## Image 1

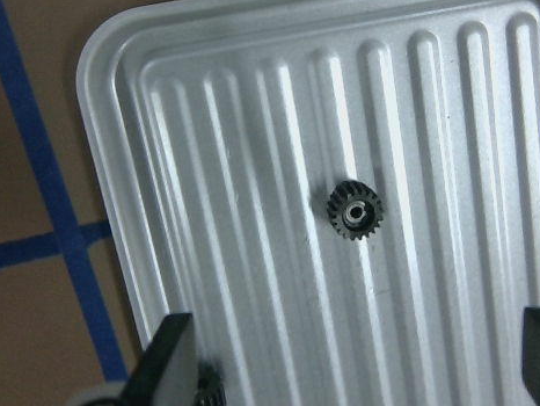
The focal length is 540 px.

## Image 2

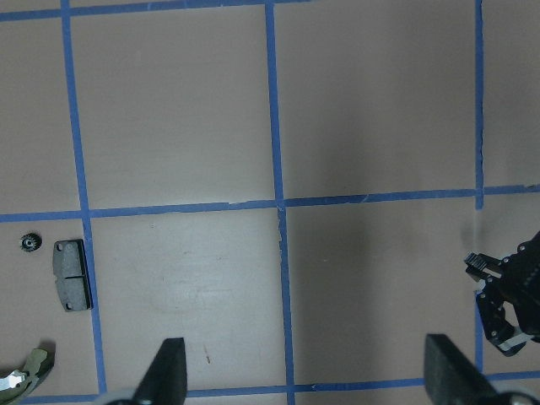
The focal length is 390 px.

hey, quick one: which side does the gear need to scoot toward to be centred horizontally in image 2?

Right.

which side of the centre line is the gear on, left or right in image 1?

Right.

